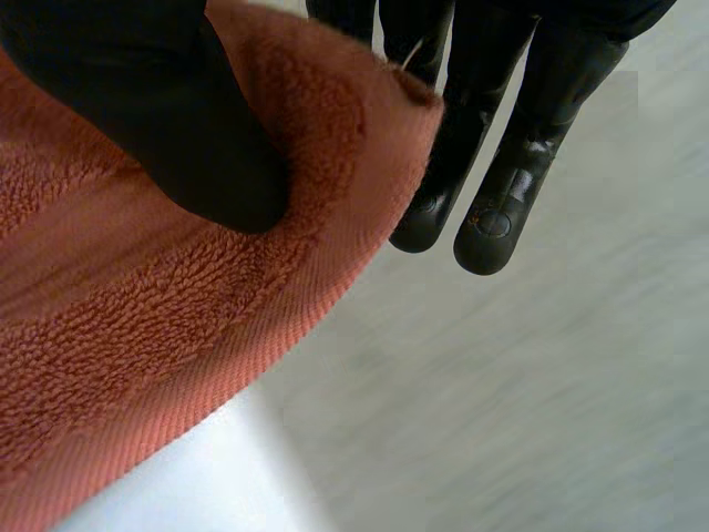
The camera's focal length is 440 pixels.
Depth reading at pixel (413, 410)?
approx. 53.5 centimetres
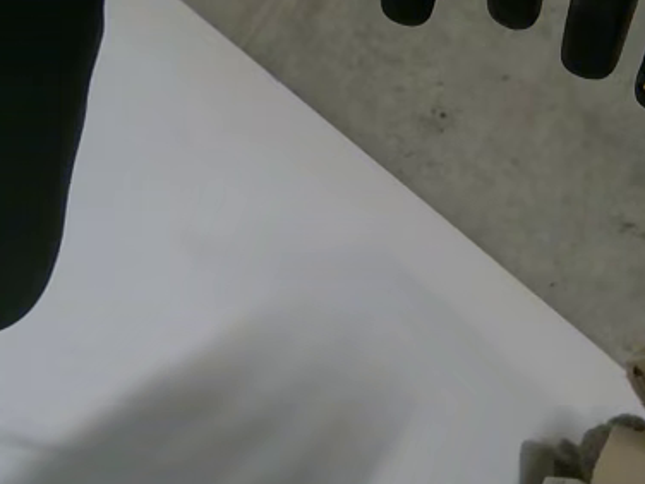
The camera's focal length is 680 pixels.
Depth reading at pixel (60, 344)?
approx. 26.1 centimetres
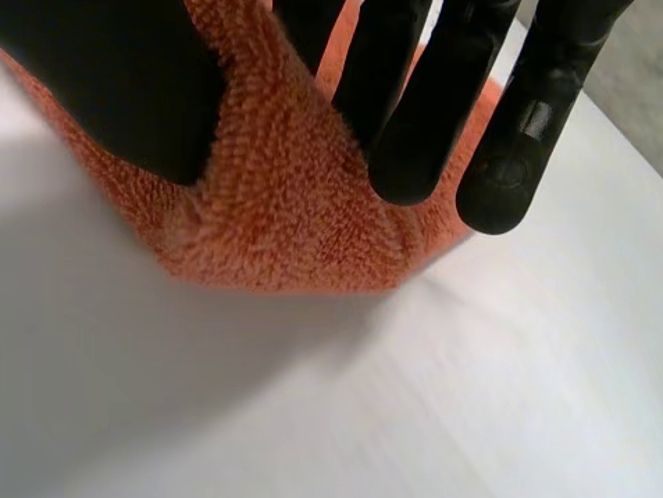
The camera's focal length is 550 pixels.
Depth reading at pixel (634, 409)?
approx. 23.8 centimetres
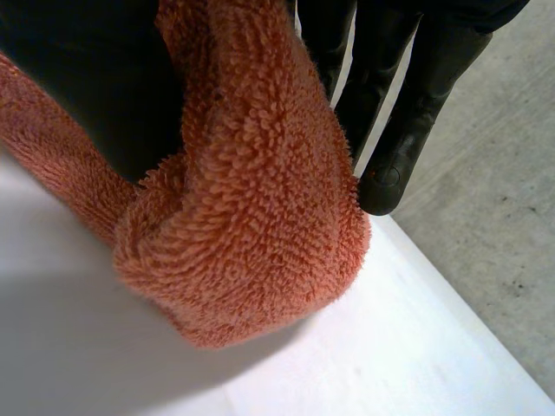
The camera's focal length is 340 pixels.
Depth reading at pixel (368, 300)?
approx. 25.4 centimetres
